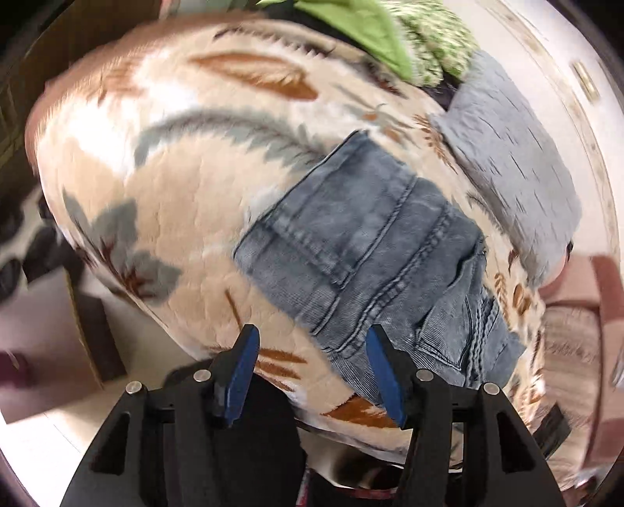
Operator: quick check: the spot at pixel (453, 366) or the spot at pixel (275, 242) closer to cam?
a: the spot at pixel (453, 366) b: the spot at pixel (275, 242)
Robot: b
Operator: Estimate the true distance between the spot at pixel (238, 310) and the spot at pixel (291, 222).
a: 68 mm b: 139 mm c: 283 mm
Robot: a
Operator: What's the z-distance of the spot at pixel (440, 306) from the camera?
a: 64 mm b: 106 mm c: 39 mm d: 173 mm
Robot: d
Operator: For this image, determine the depth of the spot at pixel (291, 222).
a: 32 mm b: 68 mm c: 300 mm d: 143 mm
Robot: d
Operator: what depth is the spot at pixel (200, 216) at
a: 99 mm b: 223 mm c: 66 mm d: 149 mm
Robot: d
Operator: Calculate the distance from the spot at pixel (440, 306) to the spot at pixel (200, 216).
a: 110 mm b: 63 mm c: 194 mm
Robot: c
